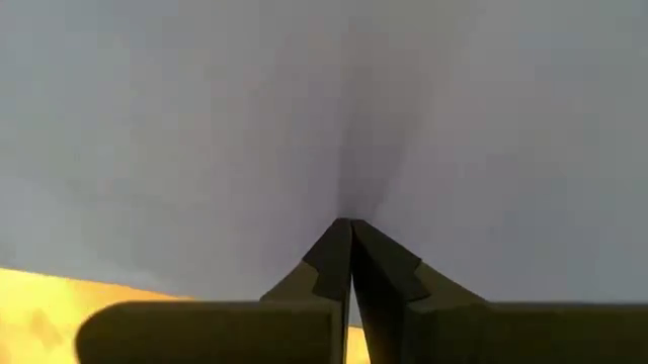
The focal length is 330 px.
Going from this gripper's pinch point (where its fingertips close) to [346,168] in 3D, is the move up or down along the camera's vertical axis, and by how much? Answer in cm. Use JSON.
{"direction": "up", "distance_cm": 2.3}

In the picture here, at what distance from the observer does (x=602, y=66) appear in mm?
102

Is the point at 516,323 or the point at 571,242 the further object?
the point at 571,242

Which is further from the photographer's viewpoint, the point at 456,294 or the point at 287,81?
the point at 287,81

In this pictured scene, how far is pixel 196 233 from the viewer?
4.26 inches

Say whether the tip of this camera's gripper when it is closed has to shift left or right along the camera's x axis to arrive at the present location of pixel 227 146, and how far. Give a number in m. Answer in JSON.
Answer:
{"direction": "left", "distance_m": 0.041}

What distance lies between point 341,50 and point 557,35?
6.7 cm

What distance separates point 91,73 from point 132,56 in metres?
0.014

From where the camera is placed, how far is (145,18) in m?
0.098

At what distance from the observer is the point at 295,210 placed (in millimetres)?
108

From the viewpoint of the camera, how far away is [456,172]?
106 mm

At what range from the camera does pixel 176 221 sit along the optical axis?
0.108 m

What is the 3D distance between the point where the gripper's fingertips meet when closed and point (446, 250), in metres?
0.030

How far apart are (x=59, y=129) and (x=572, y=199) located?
168 millimetres

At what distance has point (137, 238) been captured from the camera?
108 mm

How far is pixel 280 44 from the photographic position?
0.100 metres

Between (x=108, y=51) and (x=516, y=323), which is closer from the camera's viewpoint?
(x=516, y=323)

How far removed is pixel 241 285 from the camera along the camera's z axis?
111 millimetres

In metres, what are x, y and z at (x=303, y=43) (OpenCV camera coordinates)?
(-0.006, -0.043, 0.100)

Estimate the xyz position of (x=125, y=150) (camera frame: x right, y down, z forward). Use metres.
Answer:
(-0.064, -0.011, 0.104)

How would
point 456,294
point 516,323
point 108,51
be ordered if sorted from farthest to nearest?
point 108,51, point 456,294, point 516,323

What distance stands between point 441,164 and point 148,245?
0.100m

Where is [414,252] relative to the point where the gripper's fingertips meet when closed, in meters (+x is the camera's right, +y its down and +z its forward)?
(0.020, 0.005, 0.001)

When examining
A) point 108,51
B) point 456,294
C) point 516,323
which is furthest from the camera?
point 108,51

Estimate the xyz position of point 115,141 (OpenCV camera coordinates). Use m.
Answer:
(-0.066, -0.014, 0.104)

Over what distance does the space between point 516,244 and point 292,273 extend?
0.272 feet

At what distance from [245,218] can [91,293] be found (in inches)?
2.35
